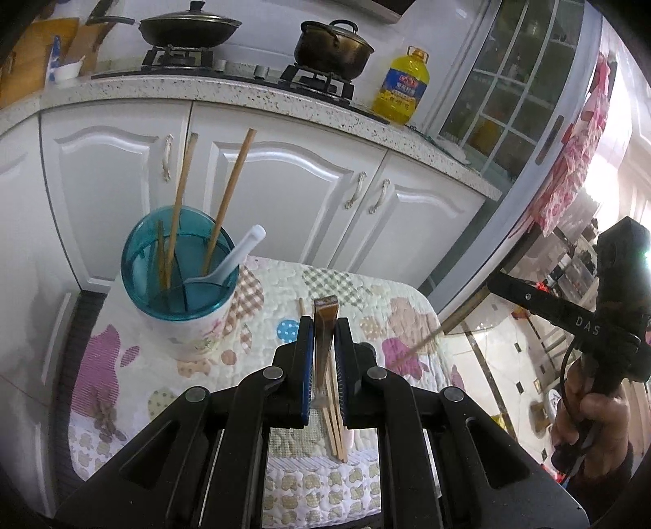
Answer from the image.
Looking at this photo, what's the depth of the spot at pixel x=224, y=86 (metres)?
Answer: about 0.336 m
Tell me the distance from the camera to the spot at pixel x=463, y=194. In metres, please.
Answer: about 0.660 m
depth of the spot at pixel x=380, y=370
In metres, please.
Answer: about 0.079 m
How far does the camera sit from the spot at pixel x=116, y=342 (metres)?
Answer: about 0.223 m
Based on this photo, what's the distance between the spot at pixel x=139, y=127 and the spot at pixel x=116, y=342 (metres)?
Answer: about 0.412 m
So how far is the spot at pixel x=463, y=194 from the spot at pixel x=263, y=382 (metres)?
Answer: about 0.784 m
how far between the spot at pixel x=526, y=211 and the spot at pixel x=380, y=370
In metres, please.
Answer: about 0.848 m
